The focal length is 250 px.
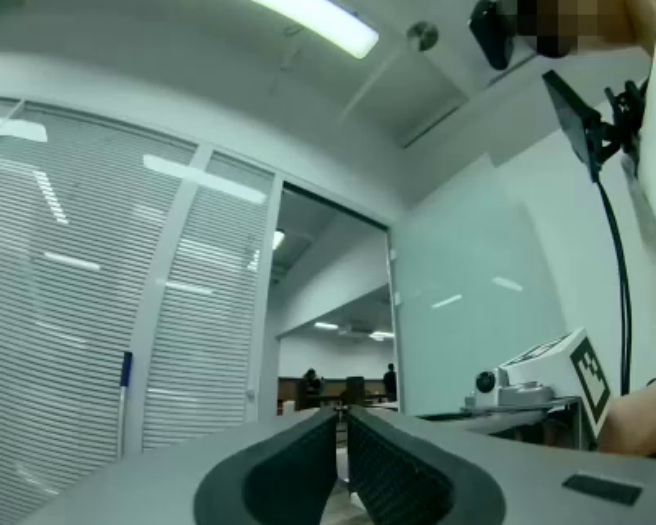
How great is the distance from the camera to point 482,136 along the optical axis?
6.148ft

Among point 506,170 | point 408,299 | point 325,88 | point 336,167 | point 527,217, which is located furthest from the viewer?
point 325,88

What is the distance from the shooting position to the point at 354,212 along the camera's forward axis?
1.858 metres

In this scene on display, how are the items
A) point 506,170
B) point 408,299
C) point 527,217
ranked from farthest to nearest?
point 408,299 > point 506,170 > point 527,217

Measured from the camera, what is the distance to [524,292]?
1.008m

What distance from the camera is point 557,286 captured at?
881mm

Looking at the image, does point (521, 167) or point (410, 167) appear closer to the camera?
point (521, 167)

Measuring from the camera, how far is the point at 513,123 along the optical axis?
1.598 metres

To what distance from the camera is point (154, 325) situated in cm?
91.2

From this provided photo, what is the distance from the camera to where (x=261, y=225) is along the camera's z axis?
140.2 cm

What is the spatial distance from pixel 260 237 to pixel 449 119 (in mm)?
2322

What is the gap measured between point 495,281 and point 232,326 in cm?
135.3

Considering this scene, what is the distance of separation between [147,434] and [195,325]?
1.656ft

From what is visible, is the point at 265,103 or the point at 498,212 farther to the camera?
the point at 265,103

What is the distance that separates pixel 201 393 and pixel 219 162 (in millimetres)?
1299

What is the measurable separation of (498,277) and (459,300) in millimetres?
261

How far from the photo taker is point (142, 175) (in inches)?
44.71

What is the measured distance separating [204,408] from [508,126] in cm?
276.2

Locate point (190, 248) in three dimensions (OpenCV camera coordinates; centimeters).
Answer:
(-67.8, -7.7, 113.2)

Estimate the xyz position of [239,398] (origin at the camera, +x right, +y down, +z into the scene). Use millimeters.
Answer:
(-401, 602, 969)

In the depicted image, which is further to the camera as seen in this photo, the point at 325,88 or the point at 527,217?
the point at 325,88

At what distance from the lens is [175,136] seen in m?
1.304

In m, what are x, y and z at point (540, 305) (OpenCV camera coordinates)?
(0.994, 0.184, 0.922)
